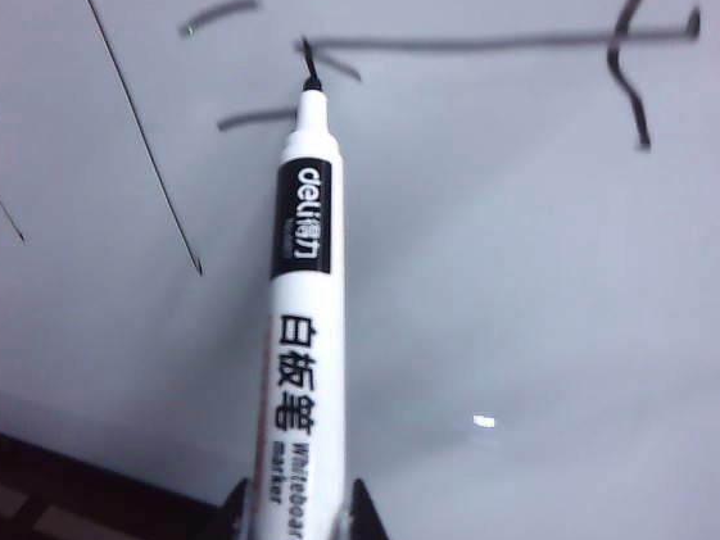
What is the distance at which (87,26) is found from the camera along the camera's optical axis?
0.162 meters

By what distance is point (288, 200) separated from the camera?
0.116m

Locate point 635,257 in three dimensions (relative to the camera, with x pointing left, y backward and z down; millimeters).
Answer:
(-68, -145, -3)

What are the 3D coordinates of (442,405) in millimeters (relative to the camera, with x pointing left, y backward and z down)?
(-31, -220, 51)

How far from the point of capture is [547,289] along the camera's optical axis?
0.534 ft

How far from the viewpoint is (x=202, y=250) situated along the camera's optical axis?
212 mm

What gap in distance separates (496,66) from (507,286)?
0.065 metres

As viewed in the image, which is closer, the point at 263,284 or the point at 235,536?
the point at 235,536

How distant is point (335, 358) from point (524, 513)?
0.188 metres

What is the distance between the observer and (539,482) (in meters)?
0.231

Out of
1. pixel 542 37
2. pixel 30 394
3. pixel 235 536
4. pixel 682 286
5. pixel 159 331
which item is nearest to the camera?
pixel 235 536

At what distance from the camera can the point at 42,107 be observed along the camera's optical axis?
192 millimetres

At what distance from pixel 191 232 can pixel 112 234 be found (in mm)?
42

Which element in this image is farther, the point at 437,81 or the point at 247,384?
the point at 247,384

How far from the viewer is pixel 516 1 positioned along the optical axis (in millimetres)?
116

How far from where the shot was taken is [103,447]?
0.414m

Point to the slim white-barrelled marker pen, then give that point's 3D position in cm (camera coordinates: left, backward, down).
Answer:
(297, 343), at (1.1, -10.1, 1.3)

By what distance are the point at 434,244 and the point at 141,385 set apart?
0.213 meters
